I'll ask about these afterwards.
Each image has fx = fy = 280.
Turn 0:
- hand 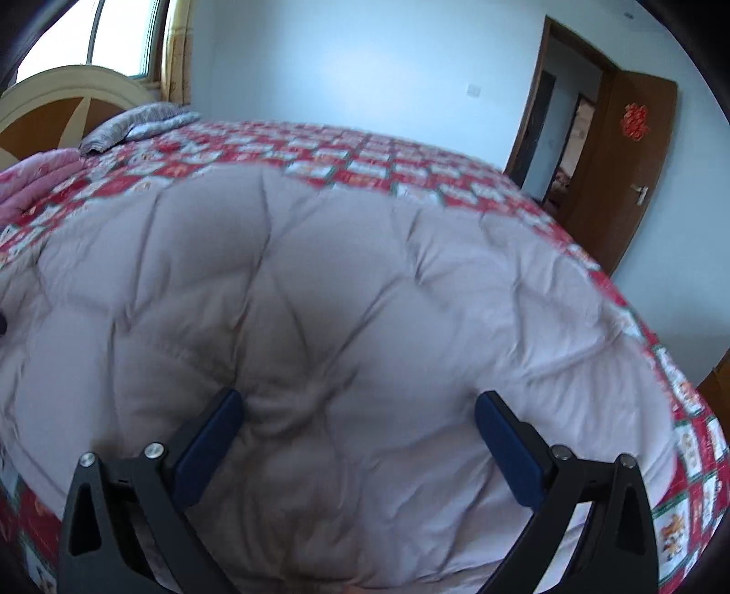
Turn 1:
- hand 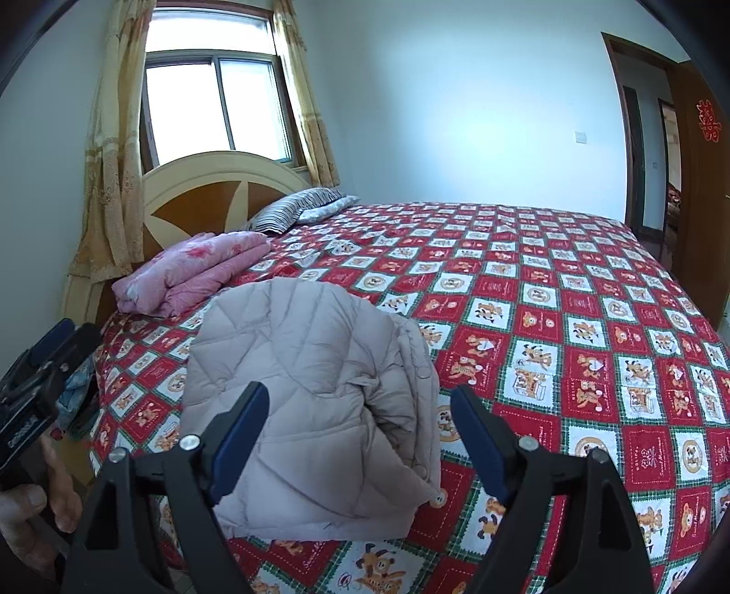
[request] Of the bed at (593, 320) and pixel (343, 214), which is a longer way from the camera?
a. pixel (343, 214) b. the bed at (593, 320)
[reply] a.
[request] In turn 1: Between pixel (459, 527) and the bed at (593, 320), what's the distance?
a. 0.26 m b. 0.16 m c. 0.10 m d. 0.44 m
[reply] d.
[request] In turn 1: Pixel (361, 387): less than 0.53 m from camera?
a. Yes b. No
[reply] a.
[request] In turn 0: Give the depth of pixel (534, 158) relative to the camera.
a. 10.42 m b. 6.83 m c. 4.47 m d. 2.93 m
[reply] d.
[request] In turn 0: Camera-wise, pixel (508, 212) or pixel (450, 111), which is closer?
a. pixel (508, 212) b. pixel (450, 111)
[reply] a.
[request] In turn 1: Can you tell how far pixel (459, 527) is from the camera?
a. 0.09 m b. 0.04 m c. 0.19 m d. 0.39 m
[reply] c.
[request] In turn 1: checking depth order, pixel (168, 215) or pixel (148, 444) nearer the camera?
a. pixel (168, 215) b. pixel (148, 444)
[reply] b.
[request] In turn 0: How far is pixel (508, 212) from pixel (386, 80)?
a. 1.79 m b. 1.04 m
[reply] a.
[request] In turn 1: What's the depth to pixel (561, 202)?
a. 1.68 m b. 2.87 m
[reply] a.
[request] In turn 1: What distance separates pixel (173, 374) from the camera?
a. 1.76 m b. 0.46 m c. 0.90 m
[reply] b.
